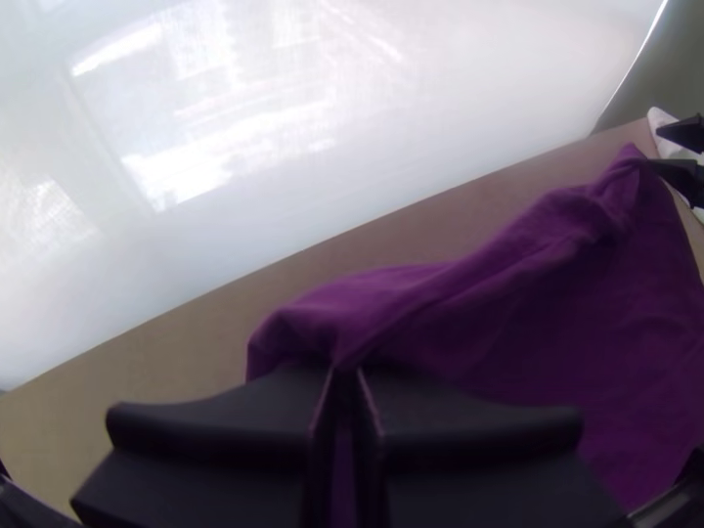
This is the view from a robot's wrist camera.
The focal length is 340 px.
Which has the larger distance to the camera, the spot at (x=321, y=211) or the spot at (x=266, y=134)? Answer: The more distant is the spot at (x=321, y=211).
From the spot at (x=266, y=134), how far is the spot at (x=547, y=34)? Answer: Around 56.6 centimetres.
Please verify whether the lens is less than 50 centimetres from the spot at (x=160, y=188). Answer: Yes
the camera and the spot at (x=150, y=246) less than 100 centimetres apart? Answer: Yes
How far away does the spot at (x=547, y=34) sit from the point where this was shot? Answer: The spot at (x=547, y=34) sits about 45.9 centimetres away.
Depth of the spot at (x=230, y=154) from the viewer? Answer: About 43.1 centimetres.
